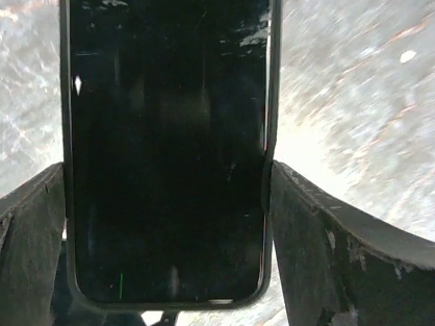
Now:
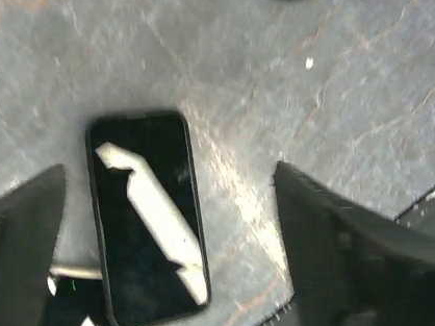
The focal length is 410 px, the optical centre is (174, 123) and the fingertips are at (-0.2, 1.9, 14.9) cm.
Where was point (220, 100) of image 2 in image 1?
[298, 87]
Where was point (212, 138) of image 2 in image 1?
[284, 127]
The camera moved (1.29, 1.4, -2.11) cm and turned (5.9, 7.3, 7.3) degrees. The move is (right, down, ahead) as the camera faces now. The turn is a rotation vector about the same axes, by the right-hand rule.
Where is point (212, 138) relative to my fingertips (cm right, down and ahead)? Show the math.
Same point in image 1: (284, 127)
Lens distortion: small
Corrected for the turn = (284, 127) rotated by (-5.9, -7.3, -7.3) degrees = (232, 158)
Disparity in x = 232 - 212 = 20 px
Pixels from centre = 232 - 174 = 58 px
Depth = (focal length * move right - pixels from centre * move ahead) / disparity = (410 * 1.29 - 58 * (-2.11)) / 20 = (528.9 - (-122.38)) / 20 = 651.28 / 20 = 32.6 cm
Right of the camera = (x - centre x) * depth / focal length = (212 - 174) * 32.6 / 410 = 3.0 cm
Down from the camera = (y - centre y) * depth / focal length = (138 - 123) * 32.6 / 410 = 1.2 cm
From the fingertips = (right, down, depth) - fingertips = (3.0, 1.2, 32.6) - (-0.2, 1.9, 14.9) = (3.2, -0.7, 17.7) cm
Is that point where the fingertips would close? no
